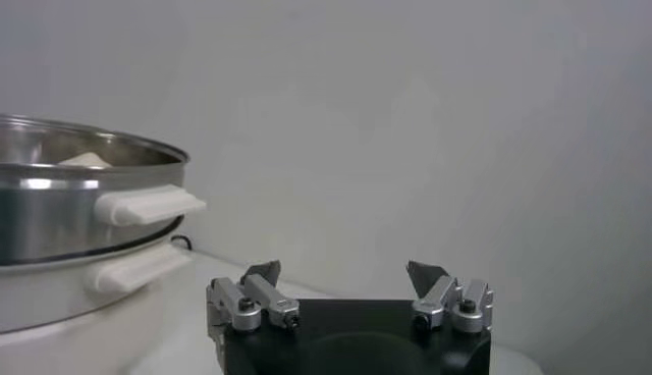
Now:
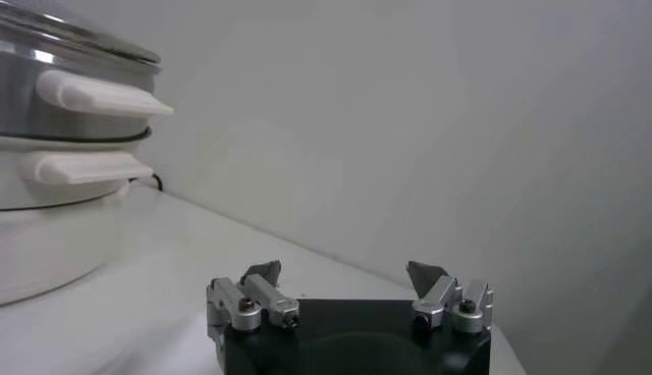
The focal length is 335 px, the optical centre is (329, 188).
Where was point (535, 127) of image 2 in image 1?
[547, 163]
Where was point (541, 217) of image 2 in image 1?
[564, 249]
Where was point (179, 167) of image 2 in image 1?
[206, 226]
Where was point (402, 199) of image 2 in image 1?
[423, 241]
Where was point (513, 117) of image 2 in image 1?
[524, 155]
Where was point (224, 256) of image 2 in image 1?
hidden
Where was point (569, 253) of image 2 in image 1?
[598, 282]
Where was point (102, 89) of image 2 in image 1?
[146, 202]
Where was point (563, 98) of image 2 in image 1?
[572, 133]
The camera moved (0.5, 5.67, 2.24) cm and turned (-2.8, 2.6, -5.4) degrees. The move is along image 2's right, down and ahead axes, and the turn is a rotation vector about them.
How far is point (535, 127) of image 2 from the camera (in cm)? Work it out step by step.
Same point in image 1: (547, 163)
Lens distortion: small
Corrected for the turn = (547, 163) rotated by (2.8, -2.6, 5.4) degrees = (529, 167)
Disparity in y = 167 − 127 = 40 px
Pixels from centre = 167 − 188 = -21 px
Depth = (focal length × move down − pixels from centre × move ahead) / disparity = (335 × 5.67 − (-21) × 2.24) / 40 = (1899.45 − (-47.04)) / 40 = 1946.49 / 40 = 48.7 cm
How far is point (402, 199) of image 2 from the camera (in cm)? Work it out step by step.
Same point in image 1: (423, 241)
Lens distortion: small
Corrected for the turn = (423, 241) rotated by (2.8, -2.6, 5.4) degrees = (402, 232)
Disparity in y = 232 − 199 = 33 px
Pixels from centre = 232 − 188 = 44 px
Depth = (focal length × move down − pixels from centre × move ahead) / disparity = (335 × 5.67 − 44 × 2.24) / 33 = (1899.45 − 98.56) / 33 = 1800.89 / 33 = 54.6 cm
